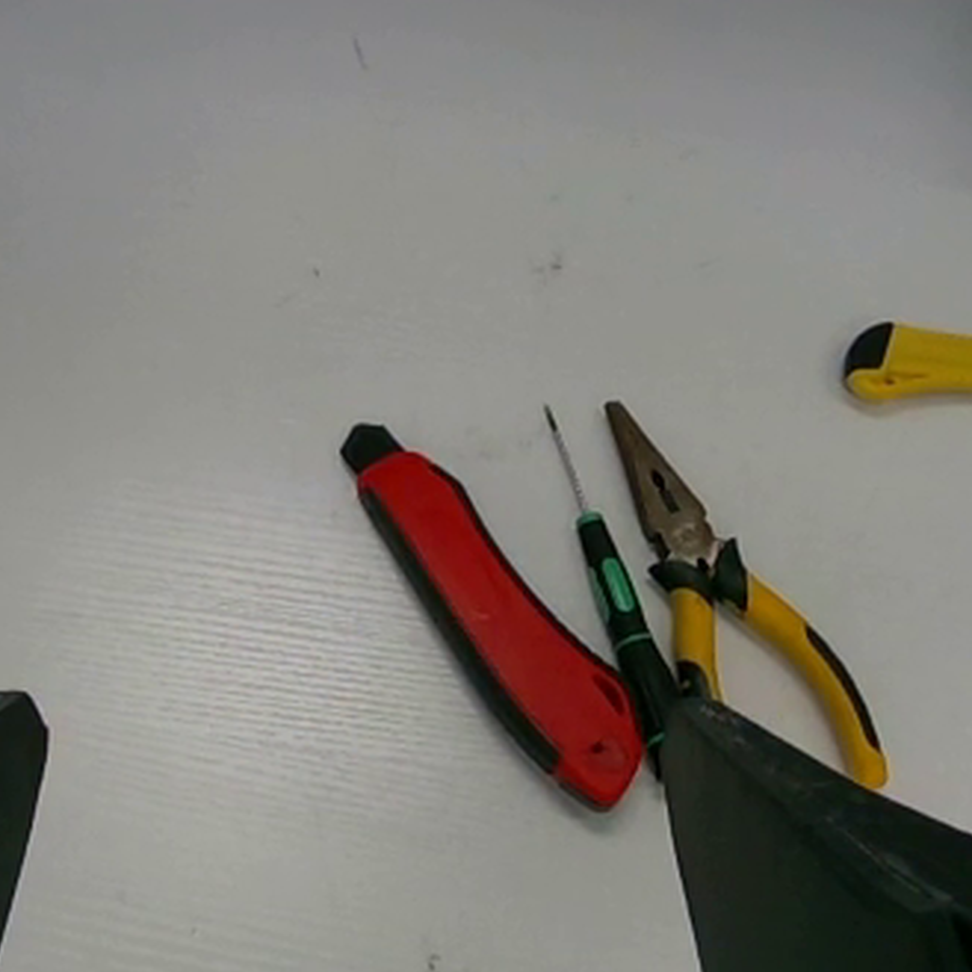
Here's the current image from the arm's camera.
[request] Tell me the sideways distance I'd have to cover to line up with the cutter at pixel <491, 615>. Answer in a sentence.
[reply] The left/right gap between the gripper fingers and the cutter at pixel <491, 615> measures 3.7cm right.
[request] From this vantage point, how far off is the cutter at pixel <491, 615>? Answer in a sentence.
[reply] Measured from the camera, the cutter at pixel <491, 615> is 37.1cm away.
